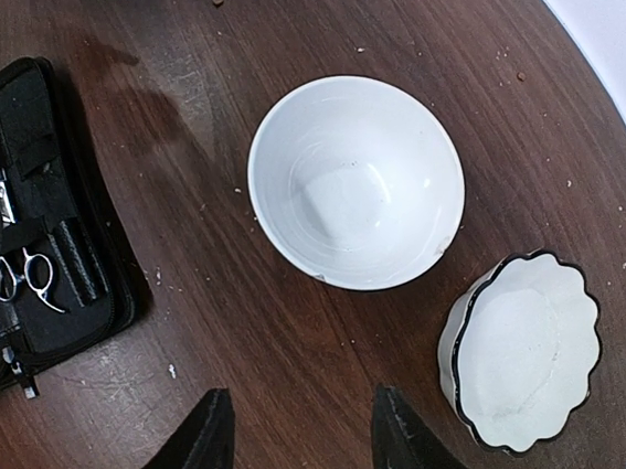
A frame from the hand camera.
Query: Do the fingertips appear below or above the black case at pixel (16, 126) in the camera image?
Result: Below
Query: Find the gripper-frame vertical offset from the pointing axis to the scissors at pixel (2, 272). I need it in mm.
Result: Down by 34 mm
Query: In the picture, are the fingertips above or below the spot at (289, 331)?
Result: Below
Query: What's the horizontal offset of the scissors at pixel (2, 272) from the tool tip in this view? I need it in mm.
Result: Left by 204 mm
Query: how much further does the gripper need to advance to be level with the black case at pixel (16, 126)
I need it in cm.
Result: 16.3 cm
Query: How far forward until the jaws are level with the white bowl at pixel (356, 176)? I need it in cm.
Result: 17.0 cm
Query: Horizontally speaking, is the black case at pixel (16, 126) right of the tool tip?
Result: No
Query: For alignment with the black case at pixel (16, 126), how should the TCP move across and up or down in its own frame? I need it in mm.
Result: Left by 213 mm; up by 53 mm
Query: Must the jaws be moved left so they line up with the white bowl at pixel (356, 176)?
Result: No
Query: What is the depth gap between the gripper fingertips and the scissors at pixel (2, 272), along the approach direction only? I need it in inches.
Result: 4.0 in
